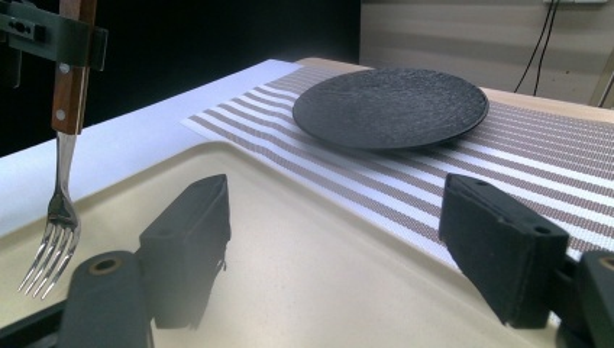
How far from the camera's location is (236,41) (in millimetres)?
861

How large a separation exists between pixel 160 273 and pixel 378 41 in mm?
1715

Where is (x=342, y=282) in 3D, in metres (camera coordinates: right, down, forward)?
(0.022, 0.066, 0.193)

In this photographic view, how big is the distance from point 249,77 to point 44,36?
39.9cm

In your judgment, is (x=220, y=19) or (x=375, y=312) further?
(x=220, y=19)

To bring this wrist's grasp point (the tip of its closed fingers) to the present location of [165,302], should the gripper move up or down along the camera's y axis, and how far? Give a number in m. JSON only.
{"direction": "down", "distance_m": 0.021}

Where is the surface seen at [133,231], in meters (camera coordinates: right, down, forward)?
(-0.140, 0.047, 0.255)

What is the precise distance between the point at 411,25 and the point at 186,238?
1618 mm

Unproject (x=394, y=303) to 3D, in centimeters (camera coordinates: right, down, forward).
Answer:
(5.0, 7.3, 17.7)

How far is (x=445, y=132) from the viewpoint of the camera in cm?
28.8

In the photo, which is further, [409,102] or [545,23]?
[545,23]

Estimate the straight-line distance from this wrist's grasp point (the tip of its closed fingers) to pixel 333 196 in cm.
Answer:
15.1

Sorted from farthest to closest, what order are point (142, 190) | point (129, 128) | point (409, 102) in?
point (129, 128)
point (409, 102)
point (142, 190)

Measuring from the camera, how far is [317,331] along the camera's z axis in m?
0.170

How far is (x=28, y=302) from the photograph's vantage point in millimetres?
208

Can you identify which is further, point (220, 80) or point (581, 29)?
point (581, 29)

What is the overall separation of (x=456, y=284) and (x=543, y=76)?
1.378 metres

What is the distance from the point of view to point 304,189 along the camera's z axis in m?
0.260

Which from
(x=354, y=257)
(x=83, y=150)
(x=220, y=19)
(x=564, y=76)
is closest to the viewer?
(x=354, y=257)

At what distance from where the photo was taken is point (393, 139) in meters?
0.300

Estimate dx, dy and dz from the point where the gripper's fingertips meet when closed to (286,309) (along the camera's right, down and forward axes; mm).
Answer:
(-21, 73, 71)

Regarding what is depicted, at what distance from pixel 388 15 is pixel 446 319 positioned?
1.592m

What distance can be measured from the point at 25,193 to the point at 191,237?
36.9 cm

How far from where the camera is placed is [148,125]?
16.90 inches

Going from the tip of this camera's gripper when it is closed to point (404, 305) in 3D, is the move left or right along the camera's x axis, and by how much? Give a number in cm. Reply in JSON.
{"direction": "right", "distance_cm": 4.6}

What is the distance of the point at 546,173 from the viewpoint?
0.254 m

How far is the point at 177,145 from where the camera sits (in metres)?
0.371
